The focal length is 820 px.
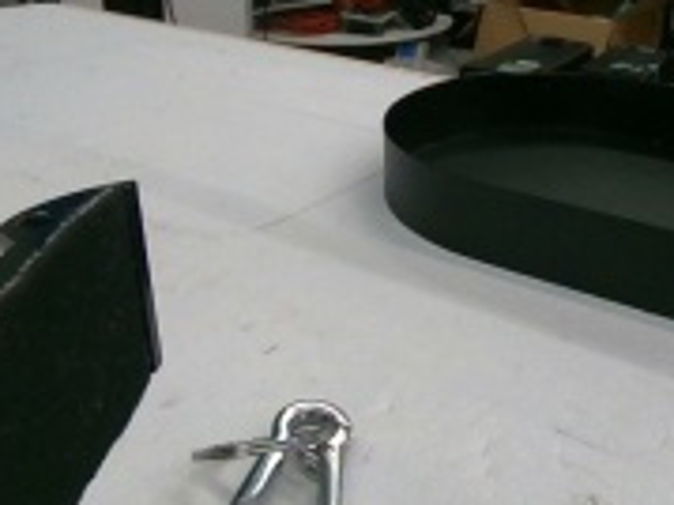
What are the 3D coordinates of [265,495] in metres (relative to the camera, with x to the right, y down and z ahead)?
(-0.015, 0.053, 0.189)

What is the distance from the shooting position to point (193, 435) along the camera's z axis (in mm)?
209

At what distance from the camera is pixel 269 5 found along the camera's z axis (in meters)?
3.06

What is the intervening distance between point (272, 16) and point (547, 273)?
289.7 centimetres

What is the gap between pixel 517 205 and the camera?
0.26 metres

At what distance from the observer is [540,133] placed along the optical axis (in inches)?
15.34

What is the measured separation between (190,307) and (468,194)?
9.7 centimetres

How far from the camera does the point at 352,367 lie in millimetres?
231

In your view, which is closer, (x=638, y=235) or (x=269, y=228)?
(x=638, y=235)

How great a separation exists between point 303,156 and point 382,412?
188 mm

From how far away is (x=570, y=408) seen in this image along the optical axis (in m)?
0.21

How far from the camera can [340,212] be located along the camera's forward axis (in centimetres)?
32.3

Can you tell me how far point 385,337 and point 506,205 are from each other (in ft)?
0.21

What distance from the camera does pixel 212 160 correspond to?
14.84 inches

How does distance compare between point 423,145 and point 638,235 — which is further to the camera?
point 423,145

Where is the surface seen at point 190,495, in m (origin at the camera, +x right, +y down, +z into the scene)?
(-0.031, 0.053, 0.192)

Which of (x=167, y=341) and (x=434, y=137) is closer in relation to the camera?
(x=167, y=341)
